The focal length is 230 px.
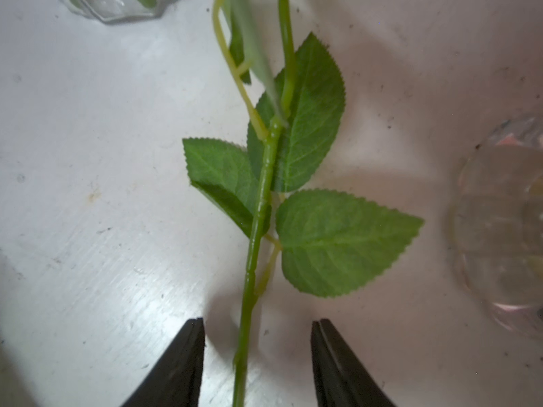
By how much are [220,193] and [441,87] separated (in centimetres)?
10.8

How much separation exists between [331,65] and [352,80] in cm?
1.3

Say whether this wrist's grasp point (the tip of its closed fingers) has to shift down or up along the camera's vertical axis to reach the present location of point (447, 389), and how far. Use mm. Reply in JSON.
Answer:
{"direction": "down", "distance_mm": 26}

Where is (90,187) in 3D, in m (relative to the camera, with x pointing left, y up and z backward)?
(0.085, 0.007, -0.103)

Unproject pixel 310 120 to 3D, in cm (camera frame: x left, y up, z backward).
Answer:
(-1.6, 3.2, -9.6)

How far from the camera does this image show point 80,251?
0.338 ft

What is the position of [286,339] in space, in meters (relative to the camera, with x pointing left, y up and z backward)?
(-0.006, -0.058, -0.105)

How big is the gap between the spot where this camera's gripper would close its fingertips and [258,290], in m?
0.016

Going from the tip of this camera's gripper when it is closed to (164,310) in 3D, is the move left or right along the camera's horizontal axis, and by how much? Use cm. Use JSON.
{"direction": "left", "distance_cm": 4.6}

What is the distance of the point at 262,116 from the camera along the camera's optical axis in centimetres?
9.8

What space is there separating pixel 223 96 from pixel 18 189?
10.6cm

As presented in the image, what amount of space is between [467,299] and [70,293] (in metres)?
0.181

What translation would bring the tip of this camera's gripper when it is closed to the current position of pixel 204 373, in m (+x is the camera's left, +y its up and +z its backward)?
(0.028, -0.023, -0.009)

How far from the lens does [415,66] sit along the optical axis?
10.5 cm

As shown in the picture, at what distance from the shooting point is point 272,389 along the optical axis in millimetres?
105

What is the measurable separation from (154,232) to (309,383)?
9.6cm

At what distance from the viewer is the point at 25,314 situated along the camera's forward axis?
103 mm

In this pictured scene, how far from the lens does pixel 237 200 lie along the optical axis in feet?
0.331

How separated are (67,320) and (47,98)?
3.89 inches

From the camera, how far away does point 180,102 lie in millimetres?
103

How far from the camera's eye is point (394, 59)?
10.5 centimetres

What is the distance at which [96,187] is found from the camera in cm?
10.3
